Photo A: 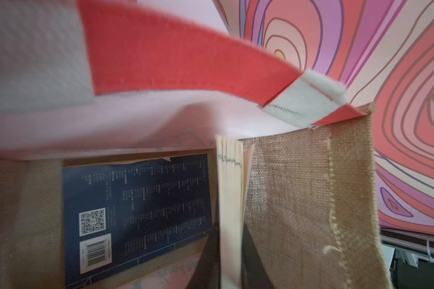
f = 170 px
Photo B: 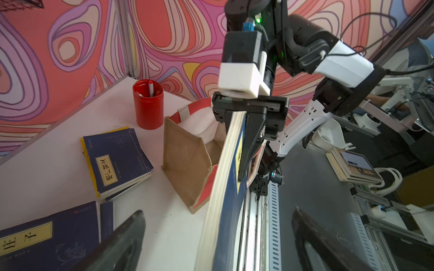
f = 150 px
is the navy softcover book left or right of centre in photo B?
Left.
